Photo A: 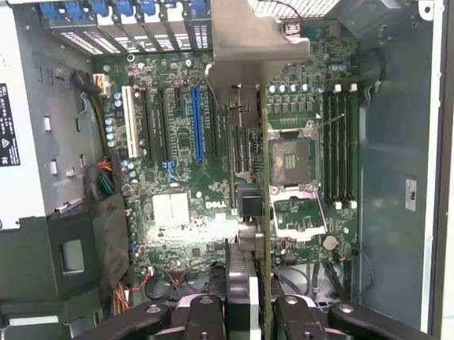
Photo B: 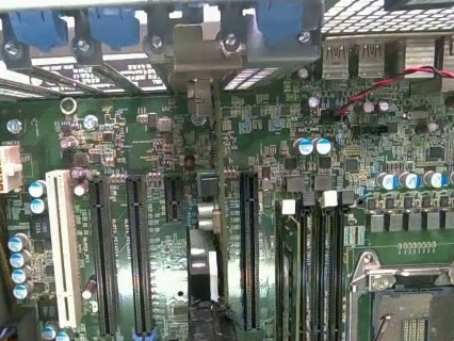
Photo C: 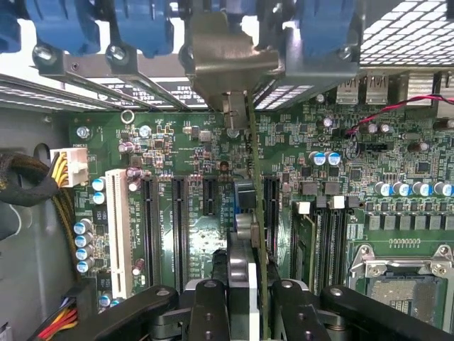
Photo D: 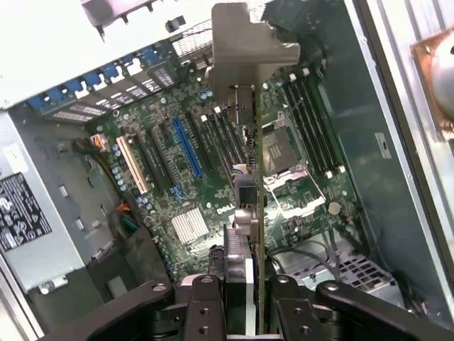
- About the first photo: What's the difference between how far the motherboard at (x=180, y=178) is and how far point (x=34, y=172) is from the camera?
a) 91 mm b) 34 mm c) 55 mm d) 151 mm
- d
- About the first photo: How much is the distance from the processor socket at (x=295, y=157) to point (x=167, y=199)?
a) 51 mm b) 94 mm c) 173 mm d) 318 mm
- c
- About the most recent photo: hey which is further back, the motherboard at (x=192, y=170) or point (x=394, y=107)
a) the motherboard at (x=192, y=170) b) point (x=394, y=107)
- a
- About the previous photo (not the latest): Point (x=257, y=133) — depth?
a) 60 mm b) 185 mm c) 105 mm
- b
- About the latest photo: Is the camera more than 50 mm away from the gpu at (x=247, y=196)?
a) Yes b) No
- a
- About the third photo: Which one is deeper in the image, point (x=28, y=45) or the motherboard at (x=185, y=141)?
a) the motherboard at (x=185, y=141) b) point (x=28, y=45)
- a
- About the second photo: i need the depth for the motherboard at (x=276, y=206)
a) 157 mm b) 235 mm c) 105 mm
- b
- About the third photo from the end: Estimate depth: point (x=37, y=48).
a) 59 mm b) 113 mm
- b
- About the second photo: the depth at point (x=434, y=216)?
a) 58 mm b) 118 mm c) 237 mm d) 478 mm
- c
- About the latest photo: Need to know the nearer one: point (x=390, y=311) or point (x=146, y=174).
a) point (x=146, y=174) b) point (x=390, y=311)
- b
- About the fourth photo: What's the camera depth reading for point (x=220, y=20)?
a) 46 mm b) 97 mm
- b
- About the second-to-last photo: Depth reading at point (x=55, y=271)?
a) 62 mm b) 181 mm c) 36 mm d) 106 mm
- b
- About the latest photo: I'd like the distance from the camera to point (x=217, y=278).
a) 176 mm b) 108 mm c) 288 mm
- b
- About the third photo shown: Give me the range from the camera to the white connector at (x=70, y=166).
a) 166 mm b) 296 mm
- a
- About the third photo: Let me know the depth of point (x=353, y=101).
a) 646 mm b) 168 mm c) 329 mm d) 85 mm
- b
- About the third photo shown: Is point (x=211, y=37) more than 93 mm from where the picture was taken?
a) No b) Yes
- a
